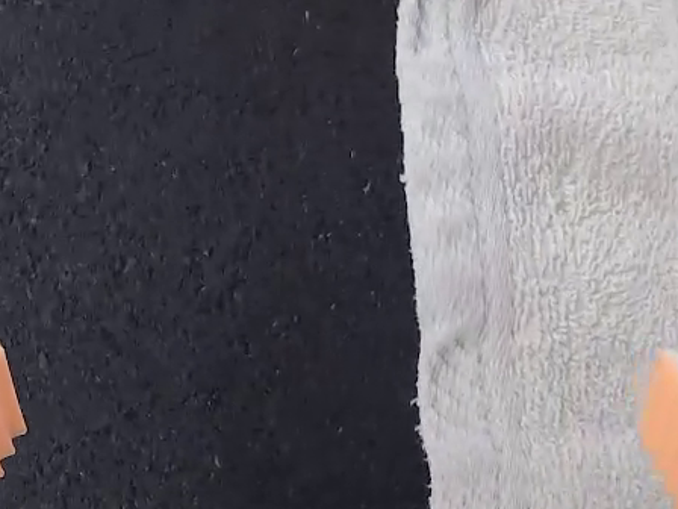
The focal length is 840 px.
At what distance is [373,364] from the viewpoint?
15.5 cm

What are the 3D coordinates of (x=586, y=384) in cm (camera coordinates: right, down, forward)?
(4.8, 2.6, 15.6)

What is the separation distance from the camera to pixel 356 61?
0.17 meters

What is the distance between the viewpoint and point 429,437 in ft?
0.50

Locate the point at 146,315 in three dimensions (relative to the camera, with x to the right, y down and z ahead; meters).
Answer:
(-0.036, 0.012, 0.153)

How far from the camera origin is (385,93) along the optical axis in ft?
0.55

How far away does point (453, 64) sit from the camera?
0.17 m

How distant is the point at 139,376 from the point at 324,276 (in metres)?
0.04

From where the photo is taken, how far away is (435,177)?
6.37 inches

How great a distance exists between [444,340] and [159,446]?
0.06 metres

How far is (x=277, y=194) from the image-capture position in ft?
0.53

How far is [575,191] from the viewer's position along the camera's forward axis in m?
0.16

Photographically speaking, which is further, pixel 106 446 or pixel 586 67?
pixel 586 67

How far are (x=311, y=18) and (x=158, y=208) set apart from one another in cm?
5.1
